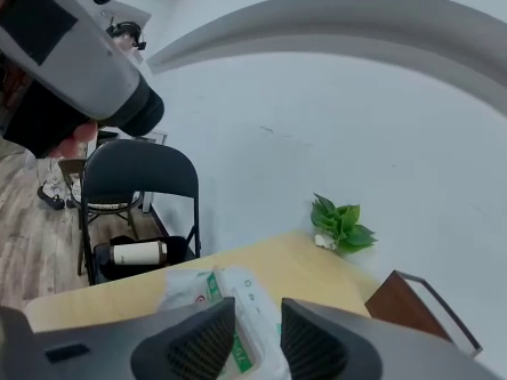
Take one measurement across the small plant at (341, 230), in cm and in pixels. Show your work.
True span ≈ 13.3 cm
Edges: (336, 250), (348, 204)
Apparent span = √((348 - 336)² + (250 - 204)²) = 48 px
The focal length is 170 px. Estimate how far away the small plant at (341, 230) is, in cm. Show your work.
Distance from the camera = focal length × true span / apparent span = 170 × 13.3 / 48 = 47.1 cm
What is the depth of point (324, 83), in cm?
48.4
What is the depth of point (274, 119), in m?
0.619
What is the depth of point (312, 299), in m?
0.283
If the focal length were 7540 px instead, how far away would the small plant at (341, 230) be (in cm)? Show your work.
Distance from the camera = focal length × true span / apparent span = 7540 × 13.3 / 48 = 2089.2 cm
